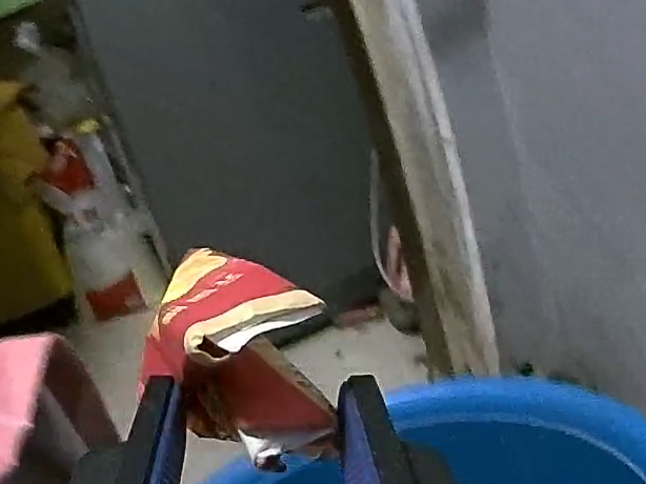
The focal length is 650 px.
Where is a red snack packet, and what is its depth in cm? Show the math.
Location: (204, 340)
Edge pixels: (215, 438), (292, 286)
Size in pixels = √((292 - 215)² + (438 - 286)²) = 170 px
Actual size ≈ 3.2 cm
Depth = focal length × actual size / size in pixels = 650 × 3.2 / 170 = 12.2 cm
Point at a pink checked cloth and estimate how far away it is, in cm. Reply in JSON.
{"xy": [18, 410], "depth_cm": 31.1}
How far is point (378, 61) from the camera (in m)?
0.778
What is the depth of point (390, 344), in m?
1.129
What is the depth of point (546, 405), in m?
0.276
